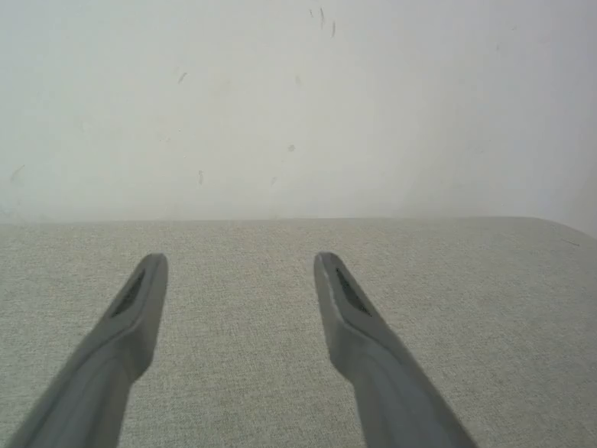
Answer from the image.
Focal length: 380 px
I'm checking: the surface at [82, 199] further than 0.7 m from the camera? no
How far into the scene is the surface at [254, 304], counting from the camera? 0.27 m
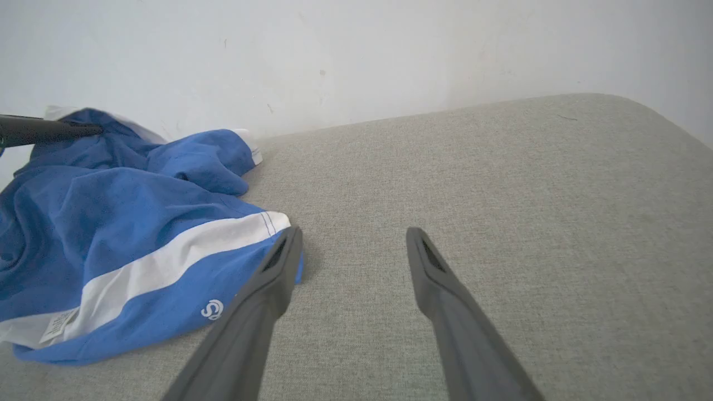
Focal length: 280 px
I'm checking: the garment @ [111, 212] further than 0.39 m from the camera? no
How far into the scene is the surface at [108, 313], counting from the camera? 0.20 m
